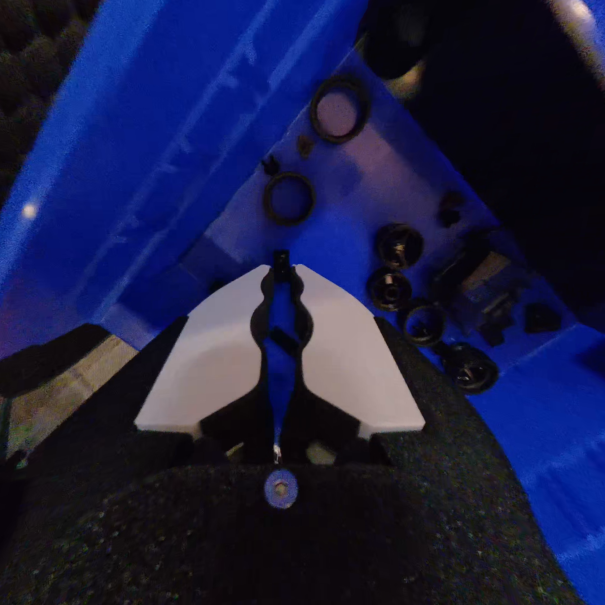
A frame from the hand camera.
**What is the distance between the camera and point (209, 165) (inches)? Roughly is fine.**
Looks like 3in.

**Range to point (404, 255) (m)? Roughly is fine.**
0.14m or so.

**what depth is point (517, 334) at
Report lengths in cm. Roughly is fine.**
17cm or so.

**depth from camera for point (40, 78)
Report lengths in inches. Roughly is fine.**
It's about 4in away.

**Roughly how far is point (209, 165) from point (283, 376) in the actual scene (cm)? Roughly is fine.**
approx 13cm

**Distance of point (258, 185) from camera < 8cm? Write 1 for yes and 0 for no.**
0

